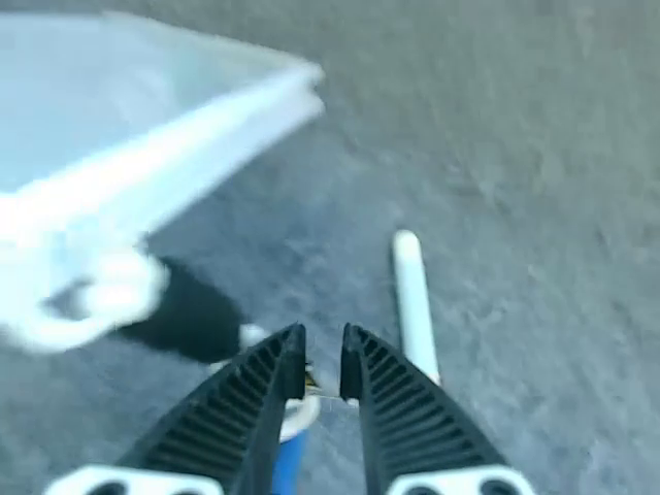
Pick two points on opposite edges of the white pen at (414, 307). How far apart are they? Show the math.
Actual size ≈ 1.4 cm
Opposite edges: (397, 310), (429, 306)
Size in pixels = √((429 − 397)² + (310 − 306)²) = 32 px
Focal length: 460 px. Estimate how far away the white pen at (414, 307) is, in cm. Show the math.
Distance from the camera = focal length × actual size ÷ size in pixels = 460 × 1.4 ÷ 32 = 20.1 cm
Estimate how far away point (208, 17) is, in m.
0.28
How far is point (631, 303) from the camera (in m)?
0.21
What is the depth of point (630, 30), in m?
0.26
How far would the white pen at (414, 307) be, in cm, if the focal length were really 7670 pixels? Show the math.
Distance from the camera = focal length × actual size ÷ size in pixels = 7670 × 1.4 ÷ 32 = 335.6 cm
